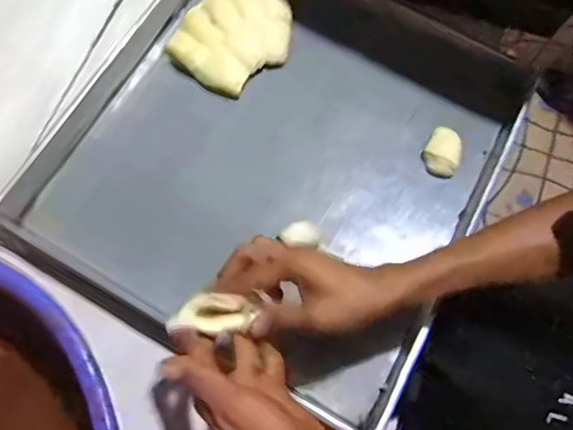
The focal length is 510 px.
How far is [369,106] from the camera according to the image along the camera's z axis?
634 mm

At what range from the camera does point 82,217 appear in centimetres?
59.9

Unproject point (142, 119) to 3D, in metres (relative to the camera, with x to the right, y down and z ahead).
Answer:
(-0.178, -0.118, 0.633)

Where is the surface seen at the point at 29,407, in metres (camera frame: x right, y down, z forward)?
(-0.257, 0.192, 0.529)

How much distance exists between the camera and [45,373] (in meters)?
0.53

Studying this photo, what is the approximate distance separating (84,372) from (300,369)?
21.7 cm

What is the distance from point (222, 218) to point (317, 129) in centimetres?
16.0

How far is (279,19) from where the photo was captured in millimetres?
638

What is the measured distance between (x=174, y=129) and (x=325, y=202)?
20.8 centimetres

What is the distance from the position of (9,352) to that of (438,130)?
52.3 cm

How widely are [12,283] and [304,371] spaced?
0.28 m

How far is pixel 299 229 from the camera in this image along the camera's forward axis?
573 millimetres

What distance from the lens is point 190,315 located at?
16.40 inches

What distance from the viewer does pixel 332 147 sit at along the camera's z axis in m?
0.62

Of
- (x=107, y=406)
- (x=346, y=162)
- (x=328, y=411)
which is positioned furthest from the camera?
(x=346, y=162)

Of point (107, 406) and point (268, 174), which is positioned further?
point (268, 174)

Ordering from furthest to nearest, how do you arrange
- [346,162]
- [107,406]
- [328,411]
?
[346,162]
[328,411]
[107,406]

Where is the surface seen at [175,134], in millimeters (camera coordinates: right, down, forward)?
(-137, -100, 629)

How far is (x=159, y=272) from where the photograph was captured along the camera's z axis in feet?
1.93

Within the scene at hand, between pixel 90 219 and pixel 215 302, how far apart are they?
253 mm

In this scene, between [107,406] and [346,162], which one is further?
[346,162]

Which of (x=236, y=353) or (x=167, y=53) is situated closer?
(x=236, y=353)

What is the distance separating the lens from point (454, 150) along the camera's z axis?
1.990 feet
